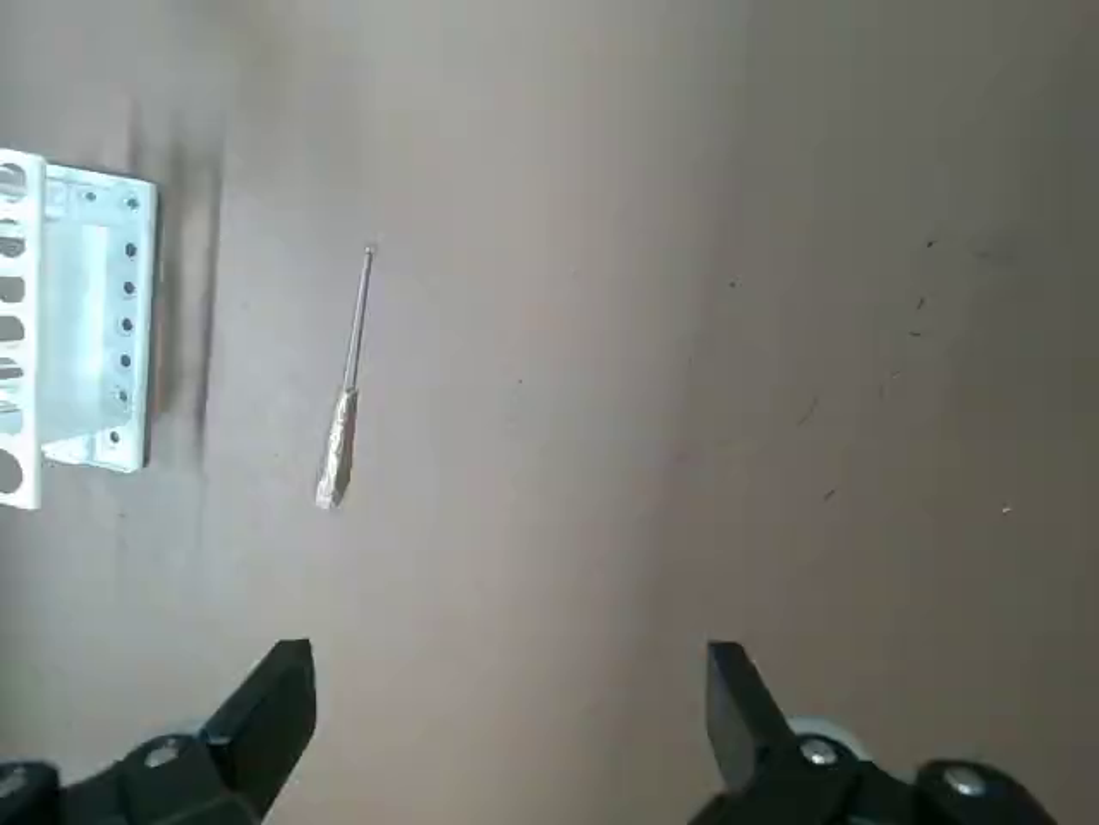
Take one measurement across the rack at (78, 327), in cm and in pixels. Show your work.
Actual size ≈ 22.1 cm
Opposite edges: (79, 169), (79, 464)
Apparent size = 464 - 169 = 295 px
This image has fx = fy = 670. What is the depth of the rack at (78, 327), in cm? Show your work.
Distance = focal length * actual size / apparent size = 670 * 22.1 / 295 = 50.2 cm
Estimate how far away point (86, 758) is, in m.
0.58
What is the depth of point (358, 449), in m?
0.49
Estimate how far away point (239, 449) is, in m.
0.51
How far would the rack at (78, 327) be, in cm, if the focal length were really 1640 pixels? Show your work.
Distance = focal length * actual size / apparent size = 1640 * 22.1 / 295 = 122.9 cm
